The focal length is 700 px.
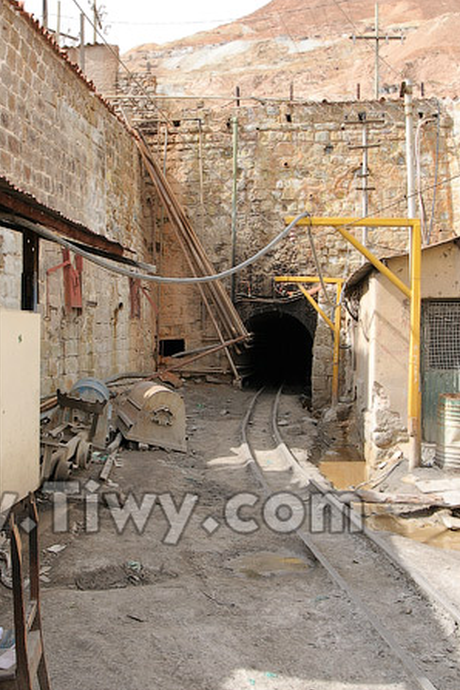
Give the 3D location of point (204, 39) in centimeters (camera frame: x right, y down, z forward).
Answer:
(-271, -3245, 7296)

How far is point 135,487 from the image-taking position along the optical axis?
887cm

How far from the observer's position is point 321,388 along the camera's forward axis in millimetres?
19818

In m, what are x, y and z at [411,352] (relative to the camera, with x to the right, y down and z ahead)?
(2.69, 0.11, 10.51)

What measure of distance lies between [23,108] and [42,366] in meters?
3.69

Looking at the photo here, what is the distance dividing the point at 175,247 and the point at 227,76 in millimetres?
40345

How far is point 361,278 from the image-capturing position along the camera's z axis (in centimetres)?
1269

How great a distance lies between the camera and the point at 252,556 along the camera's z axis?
694 centimetres

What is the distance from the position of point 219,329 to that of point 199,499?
11724mm

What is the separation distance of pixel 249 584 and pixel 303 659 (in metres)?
1.52

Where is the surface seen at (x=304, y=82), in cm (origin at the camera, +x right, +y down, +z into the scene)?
(569, -2000, 5282)

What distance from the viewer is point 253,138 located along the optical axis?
21328 millimetres

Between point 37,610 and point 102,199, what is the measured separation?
1206cm

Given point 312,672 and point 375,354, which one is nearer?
point 312,672

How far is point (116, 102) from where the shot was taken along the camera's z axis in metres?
21.5

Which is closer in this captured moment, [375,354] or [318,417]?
[375,354]

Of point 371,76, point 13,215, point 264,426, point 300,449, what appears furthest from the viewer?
point 371,76

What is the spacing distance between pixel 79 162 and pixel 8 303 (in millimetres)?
4586

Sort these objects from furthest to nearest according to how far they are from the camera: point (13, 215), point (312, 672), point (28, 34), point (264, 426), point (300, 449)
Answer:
point (264, 426) → point (300, 449) → point (28, 34) → point (13, 215) → point (312, 672)

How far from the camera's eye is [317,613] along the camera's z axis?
5.45 metres

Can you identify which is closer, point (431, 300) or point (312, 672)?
point (312, 672)

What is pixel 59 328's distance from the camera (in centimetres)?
1110

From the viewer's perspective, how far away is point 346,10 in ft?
258
